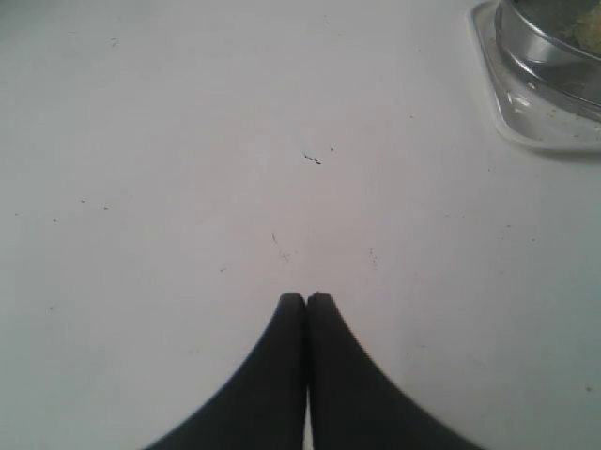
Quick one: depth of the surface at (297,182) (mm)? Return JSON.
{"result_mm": 305}
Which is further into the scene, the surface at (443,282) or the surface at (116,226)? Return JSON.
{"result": "surface at (116,226)"}
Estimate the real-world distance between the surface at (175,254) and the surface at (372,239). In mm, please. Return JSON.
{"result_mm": 117}
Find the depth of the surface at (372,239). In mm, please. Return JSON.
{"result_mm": 269}
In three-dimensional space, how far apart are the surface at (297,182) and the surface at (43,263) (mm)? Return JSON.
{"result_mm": 162}
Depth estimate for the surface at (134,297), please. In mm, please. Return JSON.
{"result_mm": 257}
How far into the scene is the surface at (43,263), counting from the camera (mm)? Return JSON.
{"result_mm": 279}
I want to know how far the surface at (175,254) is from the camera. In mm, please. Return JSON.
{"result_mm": 274}
